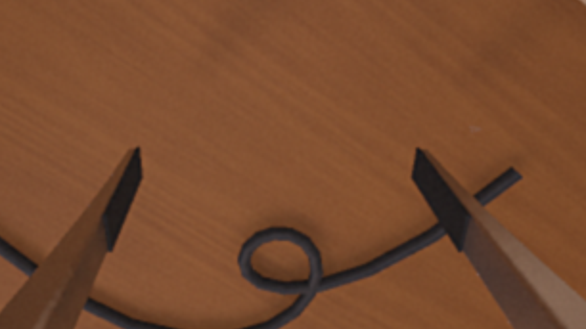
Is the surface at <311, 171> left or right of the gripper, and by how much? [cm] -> To line the gripper up with the surface at <311, 171>, it needs to move 1.4 centimetres to the right.
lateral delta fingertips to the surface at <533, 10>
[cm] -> For the fingers to line up with the surface at <533, 10>, the hand should shift 8.2 centimetres to the right.
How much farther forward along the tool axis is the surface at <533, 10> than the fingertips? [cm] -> In the pointing direction, the distance still to close between the jaws and the surface at <533, 10> is 1.9 centimetres.
